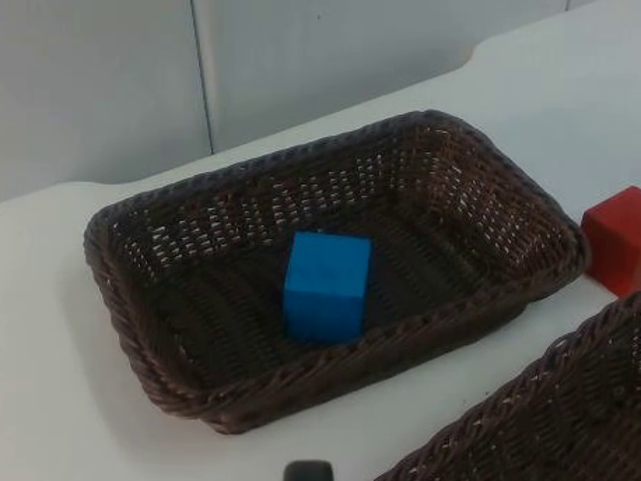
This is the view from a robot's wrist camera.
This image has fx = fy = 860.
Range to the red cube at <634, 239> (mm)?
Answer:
576 mm
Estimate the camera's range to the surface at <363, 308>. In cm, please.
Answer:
52.6 cm
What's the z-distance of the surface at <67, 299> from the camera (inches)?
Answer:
23.9 in
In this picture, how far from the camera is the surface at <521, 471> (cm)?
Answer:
48.0 cm
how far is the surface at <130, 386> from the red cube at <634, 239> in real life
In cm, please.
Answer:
34.4 cm
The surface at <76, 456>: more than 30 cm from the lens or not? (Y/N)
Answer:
Y
